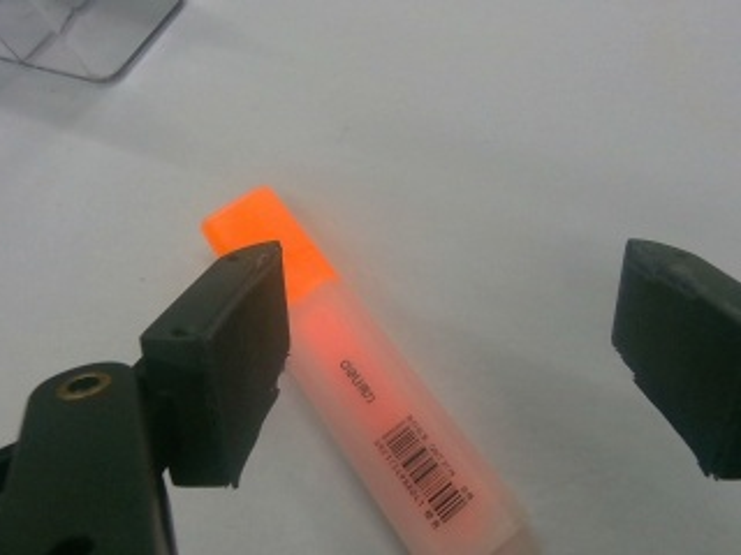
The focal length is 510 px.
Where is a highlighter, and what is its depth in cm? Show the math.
Location: (390, 405)
Edges: (321, 422), (404, 358)
Apparent span = √((404 - 321)² + (422 - 358)²) = 105 px
True span ≈ 2.5 cm
Depth = focal length · true span / apparent span = 510 · 2.5 / 105 = 12.1 cm
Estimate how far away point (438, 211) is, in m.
0.160
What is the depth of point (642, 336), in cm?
9.0
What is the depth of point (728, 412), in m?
0.071
